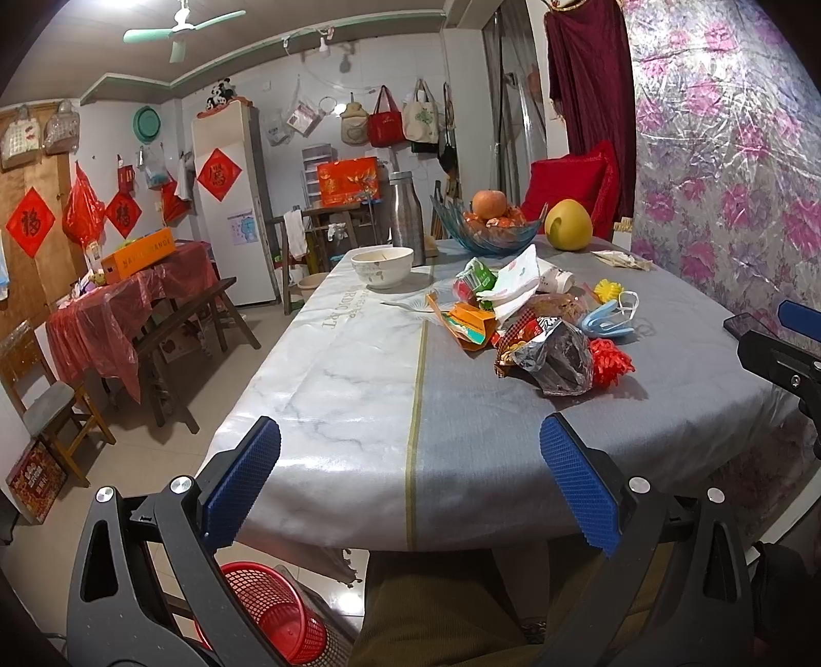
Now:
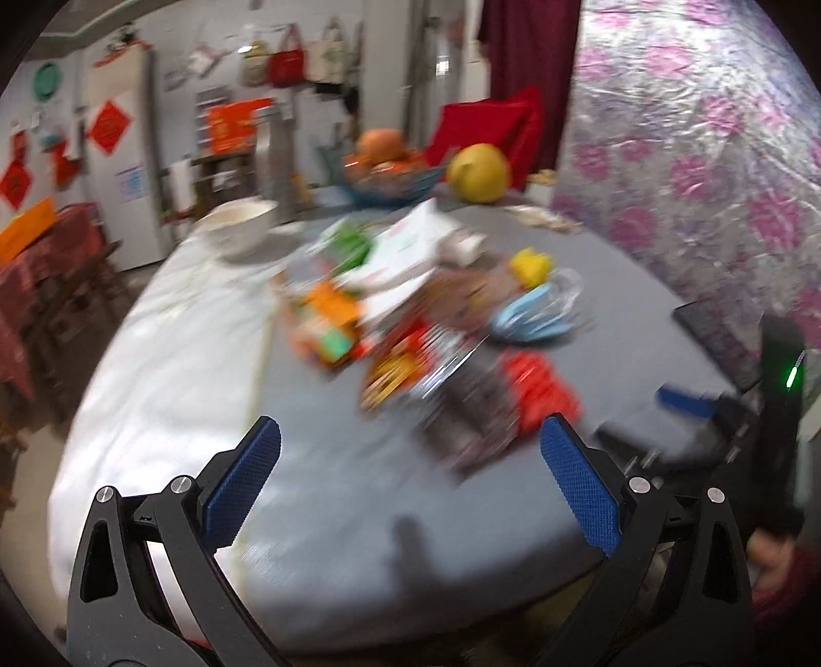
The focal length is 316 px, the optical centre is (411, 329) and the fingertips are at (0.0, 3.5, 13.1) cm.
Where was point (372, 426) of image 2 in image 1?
[503, 380]
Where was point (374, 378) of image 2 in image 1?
[504, 353]
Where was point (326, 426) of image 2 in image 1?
[473, 381]
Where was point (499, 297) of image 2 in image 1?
[583, 309]
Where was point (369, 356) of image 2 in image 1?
[500, 342]
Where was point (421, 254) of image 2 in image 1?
[529, 276]
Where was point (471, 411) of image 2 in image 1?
[564, 363]
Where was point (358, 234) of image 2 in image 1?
[486, 269]
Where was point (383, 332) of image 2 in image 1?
[507, 328]
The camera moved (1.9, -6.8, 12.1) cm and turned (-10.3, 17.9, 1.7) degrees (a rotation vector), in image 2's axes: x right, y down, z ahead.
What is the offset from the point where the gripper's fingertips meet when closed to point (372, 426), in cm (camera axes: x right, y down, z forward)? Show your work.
In image 1: (503, 380)
Lens distortion: small
With the camera's turn undone = (503, 380) rotated by (10.3, -17.9, -1.7) degrees = (402, 320)
Parallax in y = 320 - 426 = -106 px
Pixels from centre = 320 - 329 = -9 px
Depth = (focal length · move down - pixels from centre · move ahead) / parallax = (316 · (-6.8) - (-9) · 12.1) / (-106) = (-2148.8 - (-108.9)) / (-106) = -2039.9 / (-106) = 19.2 cm
Right of the camera ≈ -2.5 cm
Down from the camera ≈ 6.1 cm
Offset = (right, down, depth) - fingertips = (-2.5, 6.1, 19.2) - (0.0, 3.5, 13.1) = (-2.5, 2.6, 6.1) cm
Between the fingers? no
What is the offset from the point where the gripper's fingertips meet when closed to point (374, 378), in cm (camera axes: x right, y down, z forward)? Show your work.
In image 1: (504, 353)
Lens distortion: small
With the camera's turn undone = (504, 353) rotated by (10.3, -17.9, -1.7) degrees = (402, 295)
Parallax in y = 295 - 378 = -83 px
Pixels from centre = 295 - 329 = -34 px
Depth = (focal length · move down - pixels from centre · move ahead) / parallax = (316 · (-6.8) - (-34) · 12.1) / (-83) = (-2148.8 - (-411.4)) / (-83) = -1737.4 / (-83) = 20.9 cm
Right of the camera = (x - centre x) · depth / focal length = (374 - 411) · 20.9 / 316 = -2.4 cm
Down from the camera = (y - centre y) · depth / focal length = (378 - 329) · 20.9 / 316 = 3.2 cm
Offset = (right, down, depth) - fingertips = (-2.4, 3.2, 20.9) - (0.0, 3.5, 13.1) = (-2.4, -0.3, 7.8) cm
Between the fingers? no
